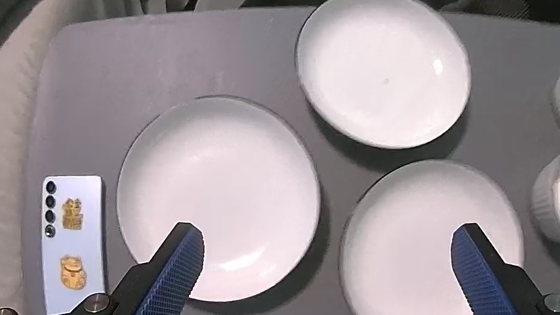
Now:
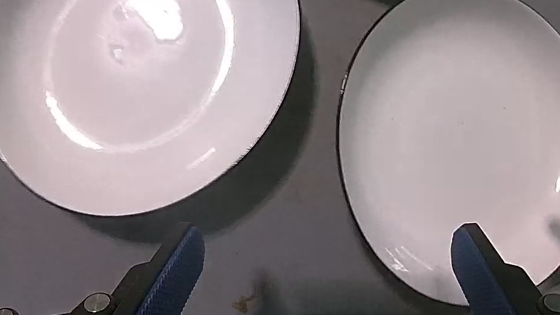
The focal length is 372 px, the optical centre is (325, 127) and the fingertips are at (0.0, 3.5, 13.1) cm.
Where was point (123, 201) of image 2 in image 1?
[216, 294]
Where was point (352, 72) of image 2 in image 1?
[350, 226]
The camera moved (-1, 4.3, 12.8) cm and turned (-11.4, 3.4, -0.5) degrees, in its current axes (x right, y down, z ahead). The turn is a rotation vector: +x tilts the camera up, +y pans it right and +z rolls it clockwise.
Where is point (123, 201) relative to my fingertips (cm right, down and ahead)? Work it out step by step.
In image 1: (216, 294)
Lens distortion: too large to triangulate
Depth ≈ 14.2 cm
Right of the camera ≈ -8.8 cm
Down from the camera ≈ 3.2 cm
From the fingertips = (right, down, depth) - fingertips = (-8.8, 3.2, 14.2) - (0.0, 3.5, 13.1) = (-8.8, -0.3, 1.1) cm
Between the fingers? no
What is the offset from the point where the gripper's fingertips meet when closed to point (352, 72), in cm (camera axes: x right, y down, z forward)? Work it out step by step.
In image 1: (350, 226)
Lens distortion: small
With the camera's turn undone = (350, 226) rotated by (11.4, -3.4, 0.5) degrees = (327, 150)
Shift in y = 150 - 72 = 78 px
Pixels from centre = 150 - 127 = 23 px
Depth = (focal length · move down - pixels from centre · move ahead) / shift = (372 · 4.3 - 23 · 12.8) / 78 = (1599.6 - 294.4) / 78 = 1305.2 / 78 = 16.7 cm
Right of the camera = (x - centre x) · depth / focal length = (352 - 325) · 16.7 / 372 = 1.2 cm
Down from the camera = (y - centre y) · depth / focal length = (72 - 127) · 16.7 / 372 = -2.5 cm
From the fingertips = (right, down, depth) - fingertips = (1.2, -2.5, 16.7) - (0.0, 3.5, 13.1) = (1.2, -6.0, 3.6) cm
Between the fingers? no
